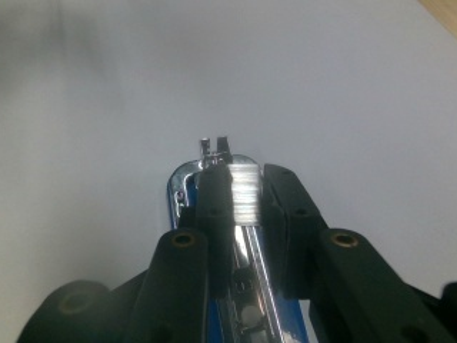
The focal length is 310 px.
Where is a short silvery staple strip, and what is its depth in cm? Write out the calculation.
Pixel: (243, 195)
Endpoints: (243, 163), (250, 225)
Span in pixels = √((250 - 243)² + (225 - 163)²) = 62 px
Real span ≈ 1.9 cm
Depth = focal length × real span / span in pixels = 310 × 1.9 / 62 = 9.5 cm
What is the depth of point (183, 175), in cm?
17.5
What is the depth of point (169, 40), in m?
0.267
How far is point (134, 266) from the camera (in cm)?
16.4
